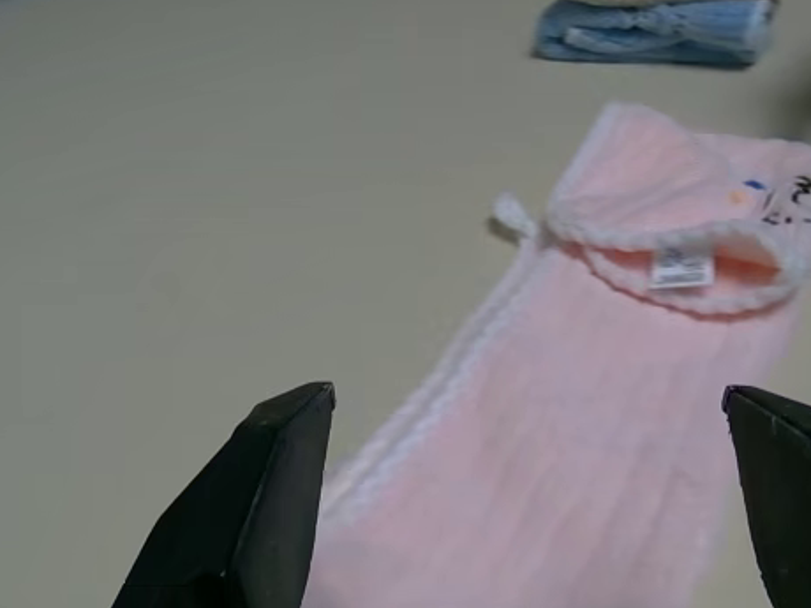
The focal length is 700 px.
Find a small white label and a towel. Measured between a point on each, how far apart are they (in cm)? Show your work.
Small white label: at (677, 266), depth ≈ 30.4 cm
Towel: at (524, 522), depth ≈ 23.6 cm
Gap in the image plane ≈ 11.8 cm
Depth gap = 30.4 - 23.6 = 6.8 cm
Total distance = sqrt(gap in the image plane^2 + depth gap^2) = sqrt(11.8^2 + 6.8^2) = 13.6 cm
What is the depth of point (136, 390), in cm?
31.2
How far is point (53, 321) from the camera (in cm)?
35.7
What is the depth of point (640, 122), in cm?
38.0
